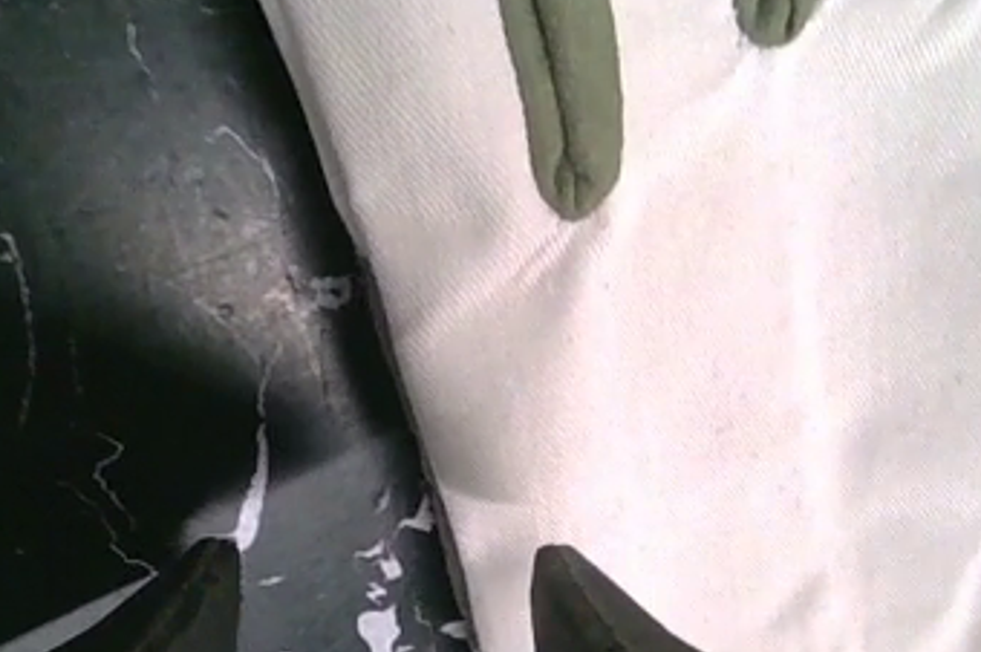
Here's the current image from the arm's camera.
Input: The glove at [763, 76] is to the right of the end effector, true?
Output: yep
Input: Give the along-axis distance from the fingertip plane to the glove at [763, 76]. Report lengths in m. Digits only.
Output: 0.065
